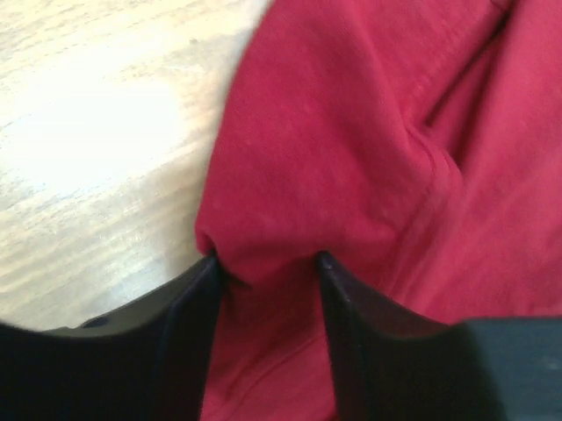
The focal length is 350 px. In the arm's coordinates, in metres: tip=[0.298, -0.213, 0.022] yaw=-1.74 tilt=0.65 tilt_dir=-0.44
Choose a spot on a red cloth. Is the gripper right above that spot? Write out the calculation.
Red cloth: at (351, 132)
Going straight down, the gripper lands at: (268, 257)
Offset right in the image ≈ 0.037 m
Offset up in the image ≈ 0.053 m
Image right, in the arm's axes = (cos(yaw), sin(yaw)) = (cos(-1.74), sin(-1.74)) = (-0.168, -0.986)
Image up, in the arm's axes = (-sin(yaw), cos(yaw)) = (0.986, -0.168)
Move = offset right × image right + offset up × image up = 0.037 × (-0.168, -0.986) + 0.053 × (0.986, -0.168) = (0.046, -0.045) m
New position = tip + move = (0.298, -0.213) + (0.046, -0.045) = (0.344, -0.258) m
Length of the move = √(0.046² + (-0.045)²) = 0.064 m
Lined up (within 0.02 m)? 0.064 ≥ 0.02, so no
